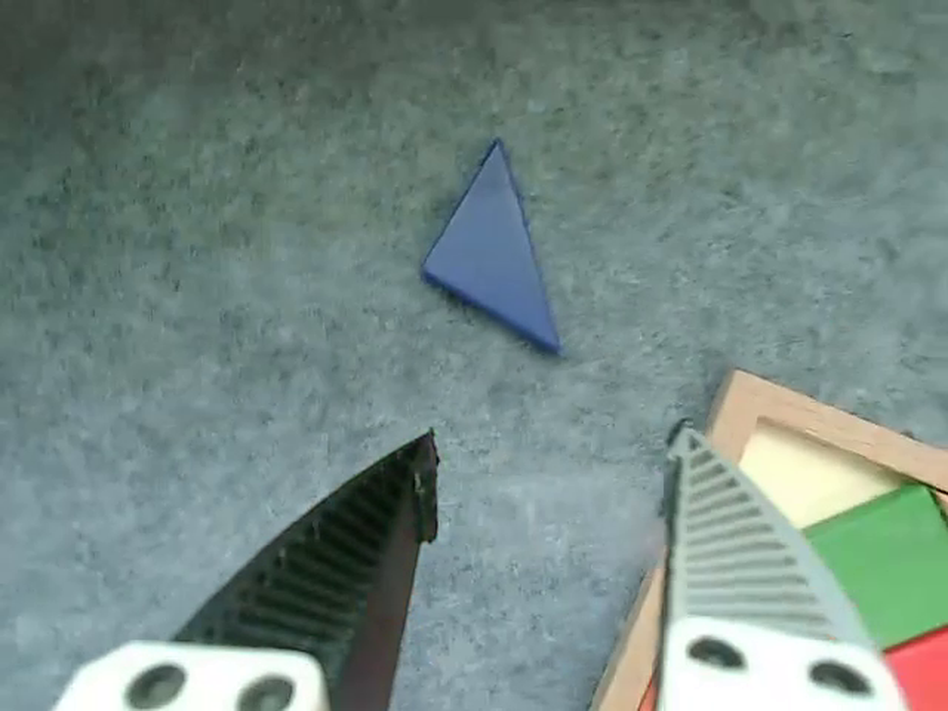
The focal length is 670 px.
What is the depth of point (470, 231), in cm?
19.7
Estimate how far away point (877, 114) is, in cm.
19.5
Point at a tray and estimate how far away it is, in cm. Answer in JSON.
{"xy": [800, 411], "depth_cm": 18.3}
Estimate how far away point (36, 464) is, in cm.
21.1
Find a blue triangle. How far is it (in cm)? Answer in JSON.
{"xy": [492, 252], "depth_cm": 19.5}
